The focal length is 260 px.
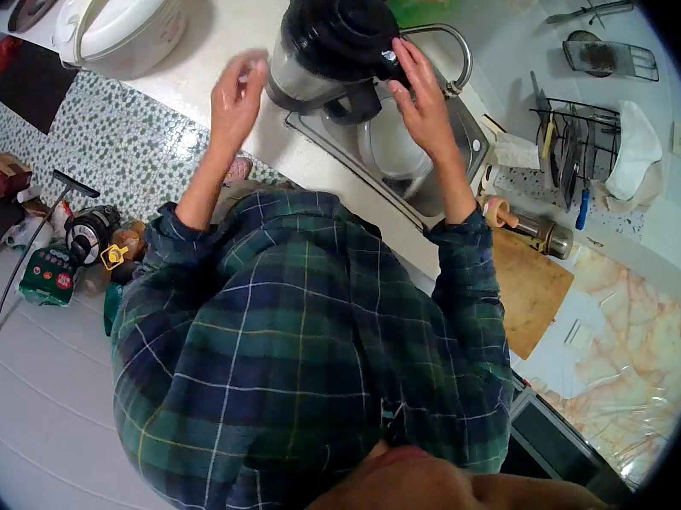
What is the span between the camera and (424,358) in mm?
232

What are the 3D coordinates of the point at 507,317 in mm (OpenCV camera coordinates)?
(498, 185, 645)

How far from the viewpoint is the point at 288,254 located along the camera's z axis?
10.97 inches

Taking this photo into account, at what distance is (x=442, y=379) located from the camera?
0.224 metres

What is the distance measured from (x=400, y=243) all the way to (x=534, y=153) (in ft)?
1.506

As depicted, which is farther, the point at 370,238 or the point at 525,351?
the point at 525,351

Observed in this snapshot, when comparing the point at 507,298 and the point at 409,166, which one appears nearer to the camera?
the point at 507,298

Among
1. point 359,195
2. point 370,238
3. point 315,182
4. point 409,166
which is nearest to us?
point 370,238

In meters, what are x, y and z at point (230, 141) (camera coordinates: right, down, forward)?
(-0.120, -0.127, 0.254)

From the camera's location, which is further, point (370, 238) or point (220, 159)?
point (370, 238)

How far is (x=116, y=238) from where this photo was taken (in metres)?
0.859

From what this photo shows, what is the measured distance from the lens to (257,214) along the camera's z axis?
16.44 inches

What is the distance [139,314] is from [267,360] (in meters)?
0.133

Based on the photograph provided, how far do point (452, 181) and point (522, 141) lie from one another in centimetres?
43.3

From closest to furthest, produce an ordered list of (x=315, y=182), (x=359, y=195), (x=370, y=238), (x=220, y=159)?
(x=220, y=159)
(x=370, y=238)
(x=315, y=182)
(x=359, y=195)

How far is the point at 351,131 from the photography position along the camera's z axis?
0.737 meters

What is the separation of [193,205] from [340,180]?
1.254 feet

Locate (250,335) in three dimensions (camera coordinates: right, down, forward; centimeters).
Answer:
(-7.1, 6.6, 19.7)

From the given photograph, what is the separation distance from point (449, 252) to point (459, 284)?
5.2 cm

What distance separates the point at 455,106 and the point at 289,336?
2.570 ft

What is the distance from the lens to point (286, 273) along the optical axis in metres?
0.251

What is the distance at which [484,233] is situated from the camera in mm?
331

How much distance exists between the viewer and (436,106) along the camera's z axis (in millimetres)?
260
